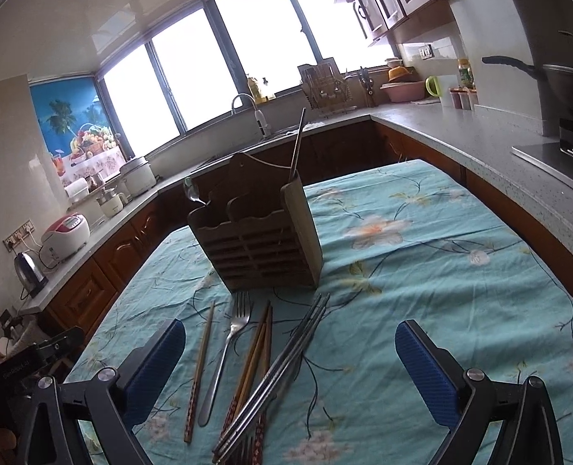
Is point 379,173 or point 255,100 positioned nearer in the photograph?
point 379,173

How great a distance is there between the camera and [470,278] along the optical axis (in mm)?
223

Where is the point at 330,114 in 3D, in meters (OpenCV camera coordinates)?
(0.301, -0.814, 1.611)

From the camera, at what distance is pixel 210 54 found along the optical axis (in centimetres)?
184.3

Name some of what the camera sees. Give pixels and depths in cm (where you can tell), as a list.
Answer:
- metal stick (298, 145)
- single wooden chopstick (199, 365): 25.5 cm
- fork (225, 352): 26.4 cm
- wooden utensil caddy (258, 244): 29.9 cm

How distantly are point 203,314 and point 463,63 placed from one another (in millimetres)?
1357

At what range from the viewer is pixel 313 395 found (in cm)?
18.9

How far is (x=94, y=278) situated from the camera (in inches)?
39.30

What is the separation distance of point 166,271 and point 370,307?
1.443ft

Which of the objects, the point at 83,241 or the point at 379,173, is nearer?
the point at 379,173

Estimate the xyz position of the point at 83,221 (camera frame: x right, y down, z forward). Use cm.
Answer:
(-117.0, -8.1, 113.3)

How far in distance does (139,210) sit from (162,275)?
3.923 ft

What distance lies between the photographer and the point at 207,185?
5.326ft

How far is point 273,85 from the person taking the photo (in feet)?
6.60

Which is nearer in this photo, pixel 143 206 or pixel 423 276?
pixel 423 276

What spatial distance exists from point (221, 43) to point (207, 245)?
2.32 m

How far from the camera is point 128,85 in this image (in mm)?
1893

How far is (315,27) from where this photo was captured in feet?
5.62
